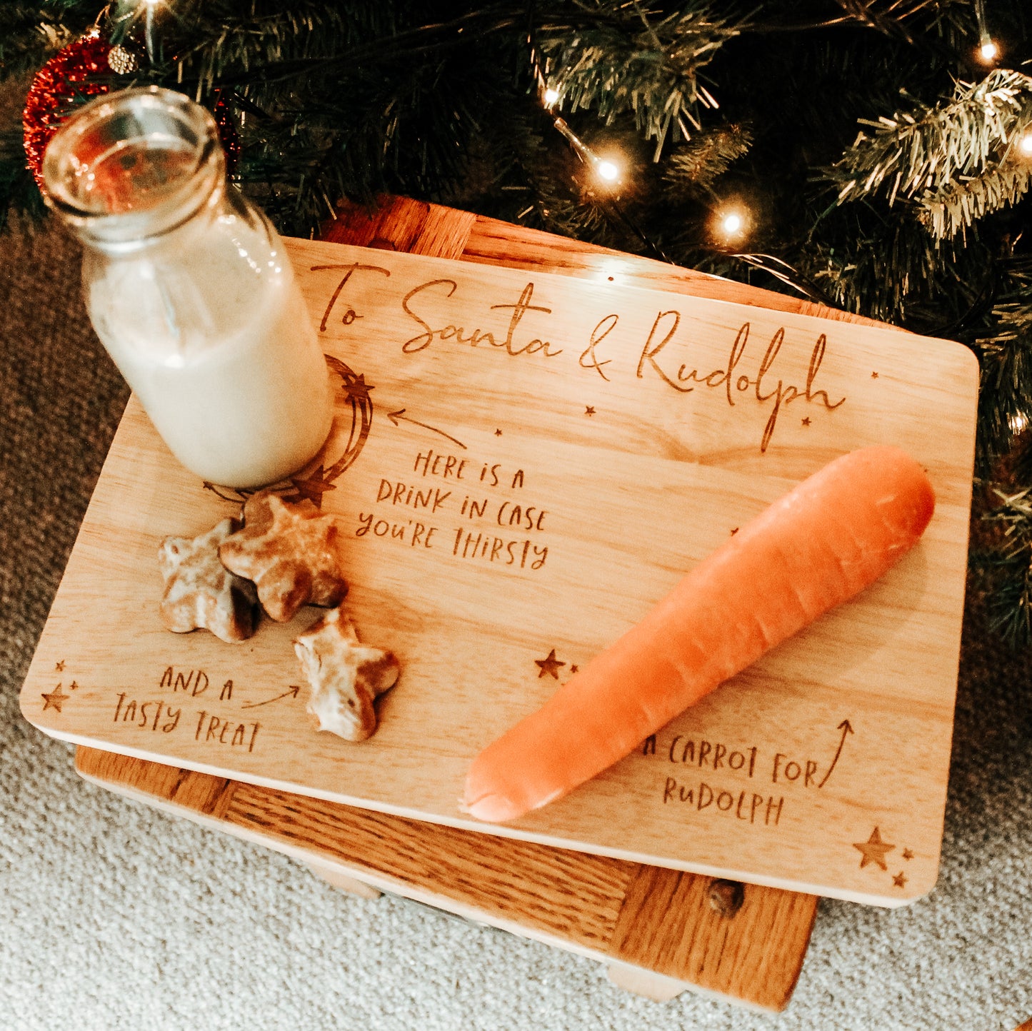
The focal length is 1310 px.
Q1. Depth check: which is nearer the camera, the glass milk bottle or the engraved wooden board at (565, 567)?
A1. The glass milk bottle is nearer.

Q2. I'm curious how wide the bottle rim is. Round it.
A2. Close to 5cm.

Q3. How wide is the glass milk bottle from the gripper's point of view? Round it.
A3. About 6cm across.

Q4. Camera-to-orange carrot range? Round it.
A4. About 41cm.

